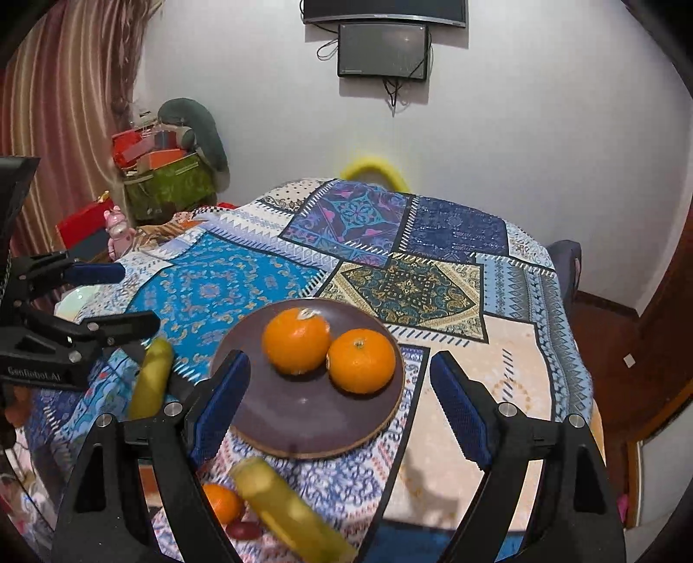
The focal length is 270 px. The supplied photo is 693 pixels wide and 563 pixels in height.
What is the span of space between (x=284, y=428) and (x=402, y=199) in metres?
0.525

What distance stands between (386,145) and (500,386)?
1198 mm

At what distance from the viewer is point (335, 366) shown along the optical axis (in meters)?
0.234

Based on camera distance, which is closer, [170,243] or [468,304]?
[468,304]

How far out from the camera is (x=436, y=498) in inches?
6.50

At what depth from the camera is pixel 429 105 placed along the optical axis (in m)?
0.953

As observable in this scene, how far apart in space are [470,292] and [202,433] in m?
0.411

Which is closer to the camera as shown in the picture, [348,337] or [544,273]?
[348,337]

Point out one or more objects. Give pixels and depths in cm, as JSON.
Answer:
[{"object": "plate", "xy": [303, 433], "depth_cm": 20.9}, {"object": "oranges", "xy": [362, 360], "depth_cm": 22.8}]

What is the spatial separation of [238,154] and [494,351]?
1608 mm

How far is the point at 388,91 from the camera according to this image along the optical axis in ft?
3.158

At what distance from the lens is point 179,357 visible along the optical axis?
27.1 cm

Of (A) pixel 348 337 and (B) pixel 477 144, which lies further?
(B) pixel 477 144

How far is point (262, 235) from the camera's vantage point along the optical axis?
1.584ft

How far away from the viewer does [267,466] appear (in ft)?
0.563

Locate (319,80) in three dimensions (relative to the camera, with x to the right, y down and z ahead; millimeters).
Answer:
(-90, -1002, 1017)

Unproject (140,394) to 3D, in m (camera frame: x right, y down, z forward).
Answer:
(-0.201, 0.110, 0.201)

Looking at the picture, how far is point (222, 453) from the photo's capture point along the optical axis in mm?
193
